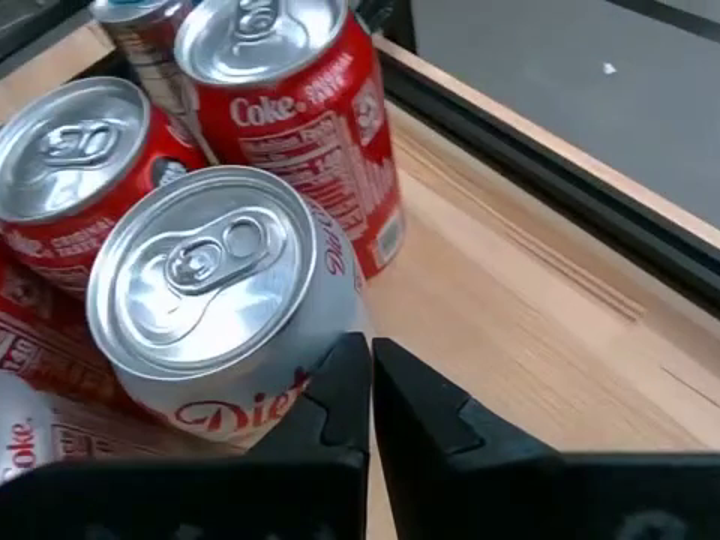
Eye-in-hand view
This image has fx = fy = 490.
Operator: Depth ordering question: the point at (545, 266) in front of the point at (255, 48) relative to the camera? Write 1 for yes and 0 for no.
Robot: 0
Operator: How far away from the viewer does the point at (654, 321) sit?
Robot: 24.5 cm
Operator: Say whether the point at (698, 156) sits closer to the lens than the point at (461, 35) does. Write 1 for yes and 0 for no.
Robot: 1
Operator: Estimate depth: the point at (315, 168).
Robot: 15.6 cm
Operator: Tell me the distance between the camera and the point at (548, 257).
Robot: 27.1 cm
